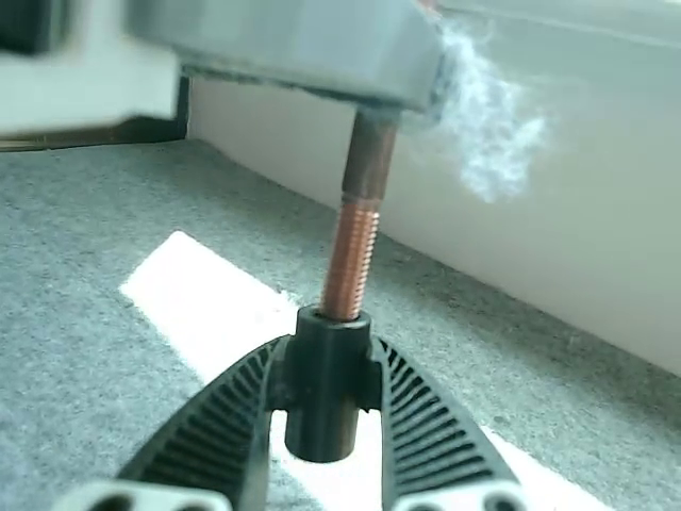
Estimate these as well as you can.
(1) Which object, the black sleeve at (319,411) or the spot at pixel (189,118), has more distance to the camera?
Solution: That's the spot at pixel (189,118).
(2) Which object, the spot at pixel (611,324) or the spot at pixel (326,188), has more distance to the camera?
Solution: That's the spot at pixel (326,188).
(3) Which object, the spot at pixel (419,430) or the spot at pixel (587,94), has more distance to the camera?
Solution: That's the spot at pixel (587,94).
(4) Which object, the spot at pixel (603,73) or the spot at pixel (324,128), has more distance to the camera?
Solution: That's the spot at pixel (324,128).
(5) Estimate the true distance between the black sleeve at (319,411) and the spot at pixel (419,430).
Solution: They're about 2.9 centimetres apart.
